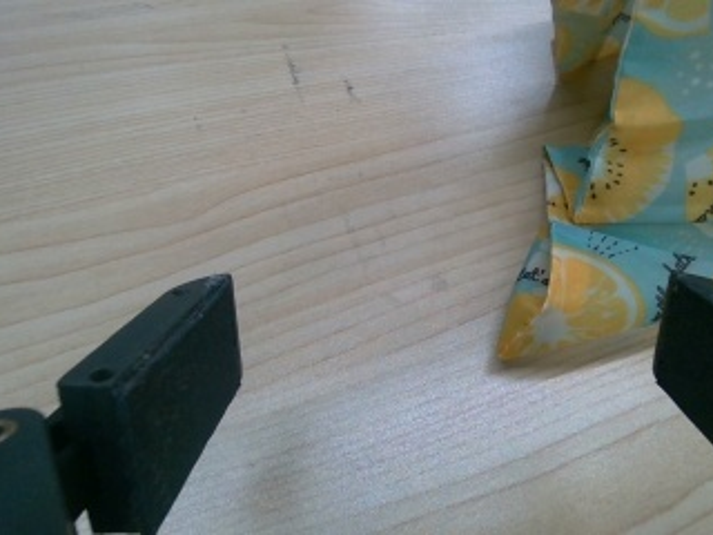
[request] Out of the spot at [531, 326] and the spot at [286, 50], which one is the farther away?
Options: the spot at [531, 326] | the spot at [286, 50]
[reply] the spot at [286, 50]
[request] From where this photo was taken, how far away is the spot at [366, 500]?
Options: 22 centimetres | 12 centimetres | 7 centimetres | 4 centimetres
[reply] 12 centimetres
[request] Camera distance of the spot at [201, 306]?
Options: 13 centimetres | 8 centimetres
[reply] 8 centimetres
[request] how far away is the spot at [110, 507] from the camera in this shot
Options: 6 centimetres | 3 centimetres
[reply] 6 centimetres
[request] Now determine: the spot at [658, 458] or the spot at [27, 123], which is farther from the camera?
Options: the spot at [658, 458] | the spot at [27, 123]
[reply] the spot at [27, 123]
